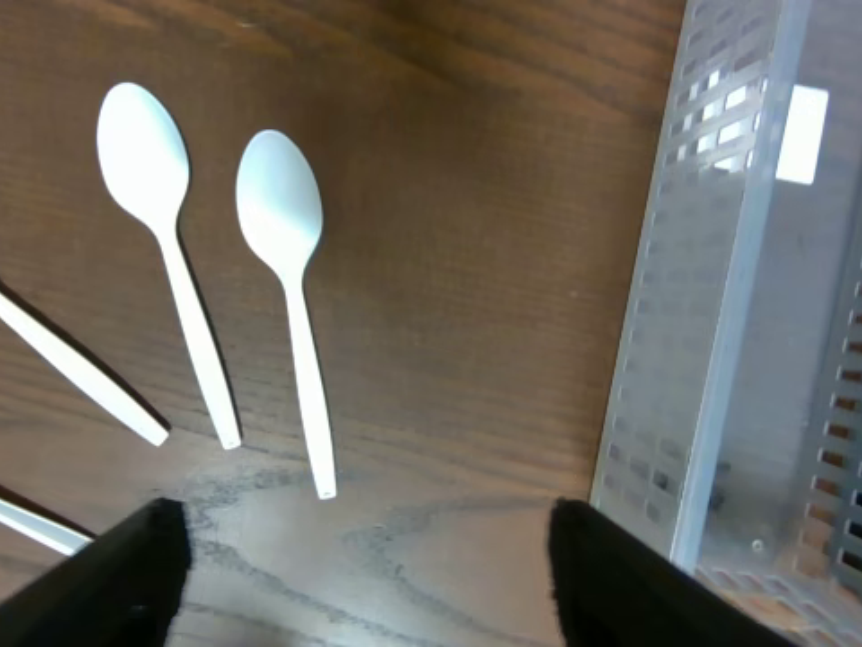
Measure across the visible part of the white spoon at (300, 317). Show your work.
Real span ≈ 16.8 cm
Edges: (264, 131), (335, 489)
Span in the image = √((335 - 264)² + (489 - 131)²) = 365 px
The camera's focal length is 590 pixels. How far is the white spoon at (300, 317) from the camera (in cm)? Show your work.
Distance = focal length × real span / span in the image = 590 × 16.8 / 365 = 27.2 cm
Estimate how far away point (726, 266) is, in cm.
19.7
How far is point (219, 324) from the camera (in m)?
0.267
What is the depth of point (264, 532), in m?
0.273
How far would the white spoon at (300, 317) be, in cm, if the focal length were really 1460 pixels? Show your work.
Distance = focal length × real span / span in the image = 1460 × 16.8 / 365 = 67.2 cm
